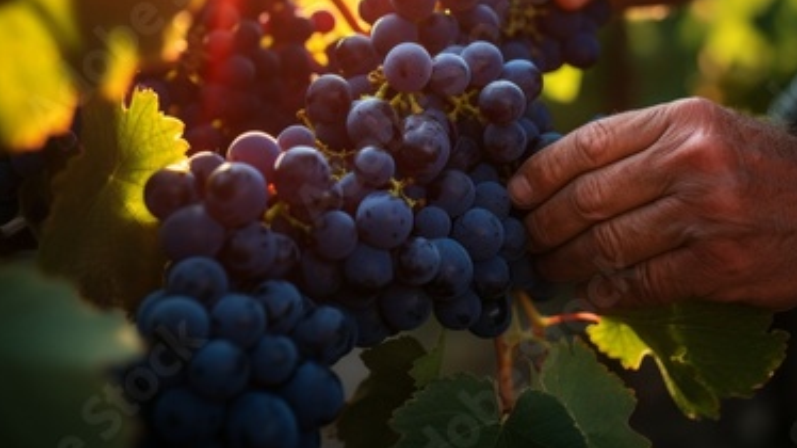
camera-to-green leaf at (111, 201) distance = 55.9 centimeters
the individual grape at (314, 395) depth value = 52.6 centimeters
point (702, 126)-point (226, 233) closer to camera = point (226, 233)
the grape cluster at (250, 22) observed depth = 67.8 centimeters
3D distance between the individual grape at (314, 395) and the grape cluster at (250, 22) = 20.9 centimeters
point (789, 156) z-depth = 68.4 centimeters
